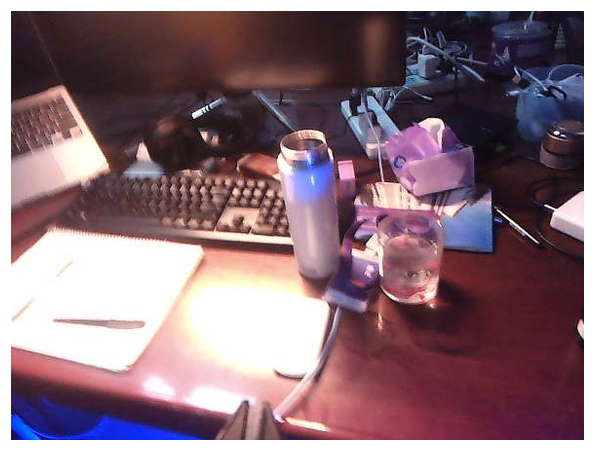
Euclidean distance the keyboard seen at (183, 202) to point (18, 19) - 523 millimetres
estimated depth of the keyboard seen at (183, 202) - 754 millimetres
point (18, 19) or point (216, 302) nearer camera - point (216, 302)
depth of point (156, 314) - 590 millimetres
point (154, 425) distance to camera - 518 millimetres
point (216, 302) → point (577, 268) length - 476 millimetres
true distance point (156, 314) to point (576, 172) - 688 millimetres
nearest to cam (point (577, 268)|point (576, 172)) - point (577, 268)
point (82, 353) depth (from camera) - 553 millimetres
